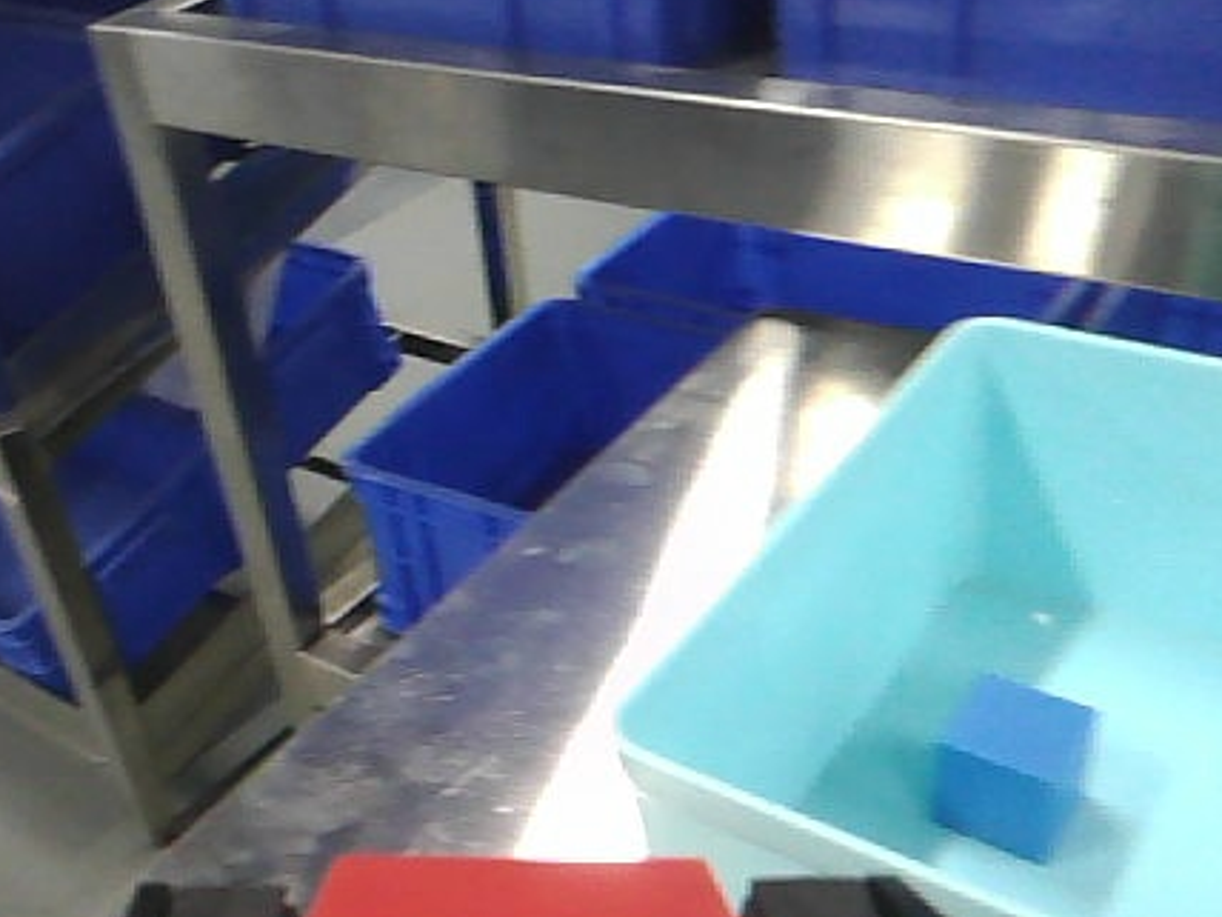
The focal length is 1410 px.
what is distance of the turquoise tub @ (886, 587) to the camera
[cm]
That's 46.1 cm.

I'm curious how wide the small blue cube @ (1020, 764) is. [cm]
That'd be about 4.1 cm.

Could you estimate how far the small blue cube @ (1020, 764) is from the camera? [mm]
I'd estimate 397 mm.

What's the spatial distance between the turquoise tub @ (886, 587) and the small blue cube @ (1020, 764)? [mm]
~84 mm

